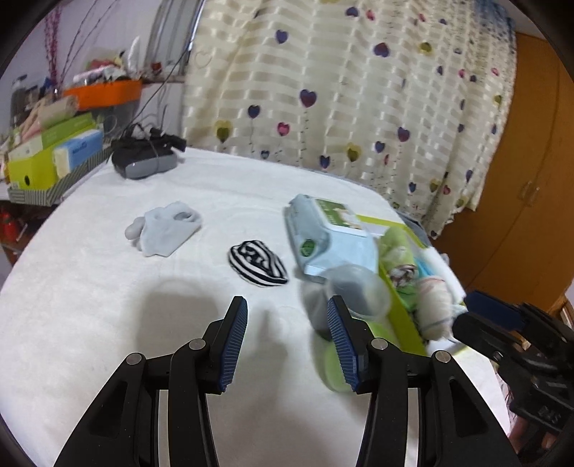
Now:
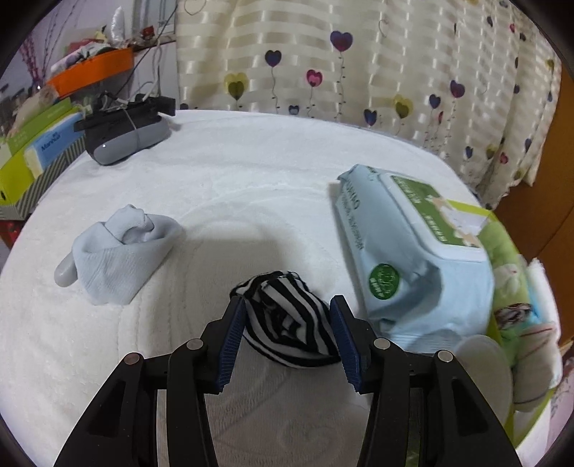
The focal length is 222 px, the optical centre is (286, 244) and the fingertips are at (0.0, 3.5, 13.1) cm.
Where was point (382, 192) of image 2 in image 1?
[309, 206]
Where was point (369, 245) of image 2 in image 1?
[301, 231]
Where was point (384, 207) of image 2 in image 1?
[309, 213]
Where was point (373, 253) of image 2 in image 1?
[303, 234]
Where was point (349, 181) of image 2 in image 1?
[294, 203]
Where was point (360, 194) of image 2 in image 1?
[298, 209]
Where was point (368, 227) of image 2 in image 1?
[301, 223]
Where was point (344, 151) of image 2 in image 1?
[299, 187]
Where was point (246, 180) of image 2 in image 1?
[233, 201]
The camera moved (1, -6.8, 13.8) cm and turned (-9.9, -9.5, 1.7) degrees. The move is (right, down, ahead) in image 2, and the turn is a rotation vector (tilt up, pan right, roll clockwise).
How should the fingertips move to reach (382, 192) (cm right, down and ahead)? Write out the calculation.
In image 1: (309, 206)
Lens distortion: too large to triangulate
Depth by eye ≈ 14.3 cm
Right of the camera ≈ 6.8 cm
Down from the camera ≈ -3.6 cm
Offset = (right, down, depth) - fingertips = (6.8, -3.6, 14.3) - (0.0, 3.5, 13.1) = (6.8, -7.1, 1.2) cm
Between the fingers? no
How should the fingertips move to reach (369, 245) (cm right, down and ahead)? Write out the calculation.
In image 1: (301, 231)
Lens distortion: small
Corrected for the turn = (301, 231) rotated by (9.9, 9.5, -1.7) degrees = (339, 190)
Shift in y = 190 - 245 = -55 px
Pixels from centre = 190 - 244 = -54 px
Depth = (focal length * move down - pixels from centre * move ahead) / shift = (222 * (-6.8) - (-54) * 13.8) / (-55) = (-1509.6 - (-745.2)) / (-55) = -764.4 / (-55) = 13.9 cm
Right of the camera ≈ 5.5 cm
Down from the camera ≈ 0.1 cm
Offset = (right, down, depth) - fingertips = (5.5, 0.1, 13.9) - (0.0, 3.5, 13.1) = (5.5, -3.4, 0.8) cm
Between the fingers? no
